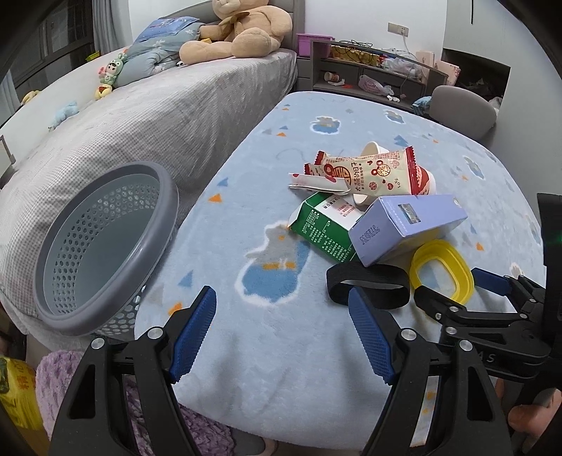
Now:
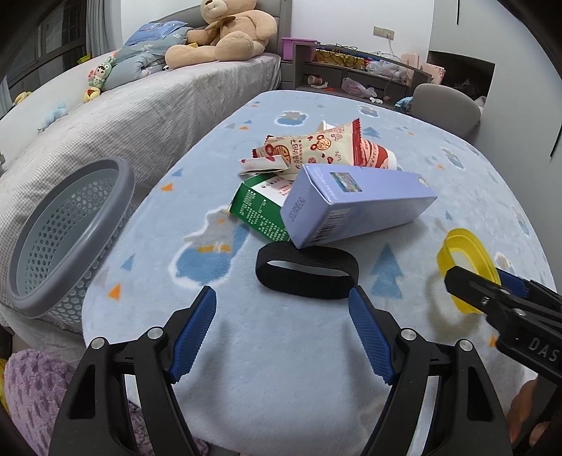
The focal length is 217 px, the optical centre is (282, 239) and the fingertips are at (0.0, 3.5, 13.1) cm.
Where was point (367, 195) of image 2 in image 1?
[424, 225]
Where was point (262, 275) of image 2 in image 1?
[336, 293]
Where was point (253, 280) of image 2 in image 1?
[321, 295]
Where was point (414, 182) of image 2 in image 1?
[451, 204]
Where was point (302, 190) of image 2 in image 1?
[377, 220]
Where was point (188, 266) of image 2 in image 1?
[256, 283]
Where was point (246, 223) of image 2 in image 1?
[308, 240]
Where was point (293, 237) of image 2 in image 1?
[362, 257]
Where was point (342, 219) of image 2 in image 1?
[404, 244]
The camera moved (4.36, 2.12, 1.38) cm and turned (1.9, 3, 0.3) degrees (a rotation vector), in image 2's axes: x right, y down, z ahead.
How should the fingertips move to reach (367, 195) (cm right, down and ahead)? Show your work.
Match in image 1: (424, 225)
Lens distortion: too large to triangulate
Estimated depth ~ 11.7 cm
Right of the camera ~ 5.0 cm
Down from the camera ~ -2.5 cm
From the fingertips = (right, down, depth) - fingertips = (5.0, -2.5, 11.7) - (0.0, 3.5, 13.1) = (5.0, -6.0, -1.4) cm
Between the fingers? no
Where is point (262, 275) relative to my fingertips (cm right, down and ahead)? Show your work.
Match in image 1: (336, 293)
Lens distortion: small
With the camera's turn undone = (336, 293) rotated by (-1.9, -3, -0.3) degrees = (325, 300)
Parallax in x = 325 - 262 = 63 px
Pixels from centre = 325 - 282 = 43 px
Depth = (focal length * move right - pixels from centre * move ahead) / parallax = (217 * 4.36 - 43 * 1.38) / 63 = (946.12 - 59.34) / 63 = 886.78 / 63 = 14.1 cm
Right of the camera = (x - centre x) * depth / focal length = (262 - 282) * 14.1 / 217 = -1.3 cm
Down from the camera = (y - centre y) * depth / focal length = (275 - 239) * 14.1 / 217 = 2.3 cm
From the fingertips = (right, down, depth) - fingertips = (-1.3, 2.3, 14.1) - (0.0, 3.5, 13.1) = (-1.3, -1.2, 1.0) cm
Between the fingers? maybe
